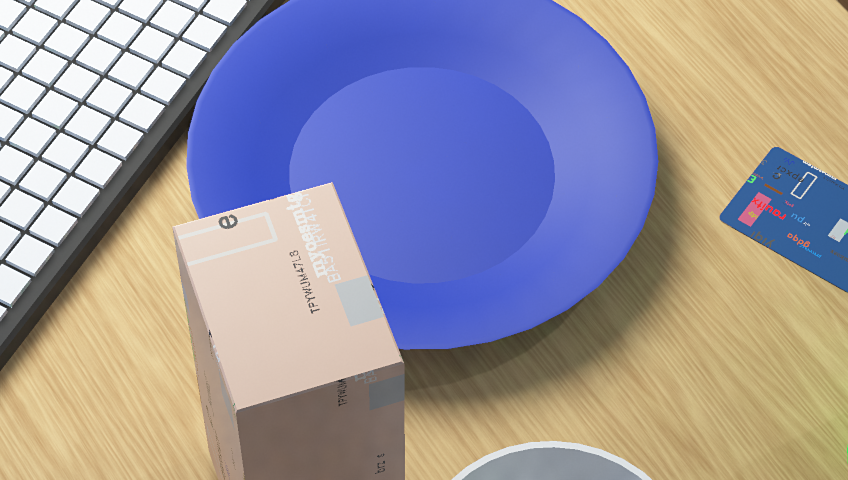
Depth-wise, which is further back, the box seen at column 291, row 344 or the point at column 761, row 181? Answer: The point at column 761, row 181.
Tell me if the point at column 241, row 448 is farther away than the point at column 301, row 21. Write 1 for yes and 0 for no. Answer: 0
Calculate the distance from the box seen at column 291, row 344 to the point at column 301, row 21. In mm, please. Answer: ~327 millimetres.
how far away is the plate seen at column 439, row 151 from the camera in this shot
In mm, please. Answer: ~1065 millimetres.
